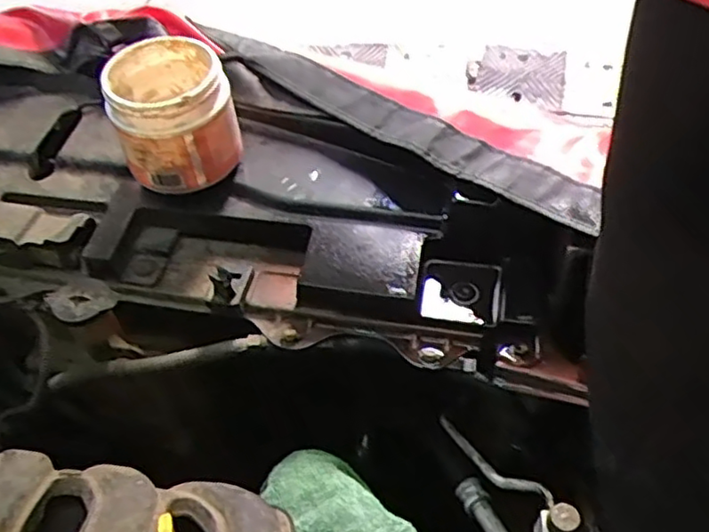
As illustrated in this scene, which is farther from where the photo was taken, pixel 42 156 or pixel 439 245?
pixel 42 156

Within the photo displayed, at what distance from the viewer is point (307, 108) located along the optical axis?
0.60 meters

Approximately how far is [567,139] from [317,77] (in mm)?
227

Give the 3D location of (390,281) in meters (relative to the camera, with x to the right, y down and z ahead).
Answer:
(0.028, 0.012, 0.508)

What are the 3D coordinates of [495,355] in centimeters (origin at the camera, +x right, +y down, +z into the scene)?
(10.3, 6.6, 49.0)

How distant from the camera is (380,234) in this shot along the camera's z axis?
0.54 meters

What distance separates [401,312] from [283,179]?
158 millimetres

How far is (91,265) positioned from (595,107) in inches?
61.87

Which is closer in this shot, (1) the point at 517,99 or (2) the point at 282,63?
(2) the point at 282,63

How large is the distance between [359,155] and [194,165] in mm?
145

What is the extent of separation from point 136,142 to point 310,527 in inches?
12.31

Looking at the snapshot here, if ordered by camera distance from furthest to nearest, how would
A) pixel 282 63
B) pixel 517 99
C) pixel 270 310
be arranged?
1. pixel 517 99
2. pixel 282 63
3. pixel 270 310

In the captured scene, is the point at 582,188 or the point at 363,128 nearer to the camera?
the point at 582,188

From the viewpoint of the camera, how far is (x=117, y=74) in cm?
54.9

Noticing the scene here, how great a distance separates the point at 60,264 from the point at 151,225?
0.08 meters

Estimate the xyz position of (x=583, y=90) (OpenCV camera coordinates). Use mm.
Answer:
(631, -485, 1840)

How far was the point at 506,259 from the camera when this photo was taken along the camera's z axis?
1.735 feet

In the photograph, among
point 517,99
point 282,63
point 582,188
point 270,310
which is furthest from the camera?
point 517,99

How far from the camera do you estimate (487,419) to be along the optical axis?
0.60 metres

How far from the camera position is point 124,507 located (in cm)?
41.2

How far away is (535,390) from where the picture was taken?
18.31 inches

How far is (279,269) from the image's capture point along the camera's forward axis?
551 millimetres

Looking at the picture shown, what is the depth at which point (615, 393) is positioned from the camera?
0.821 feet
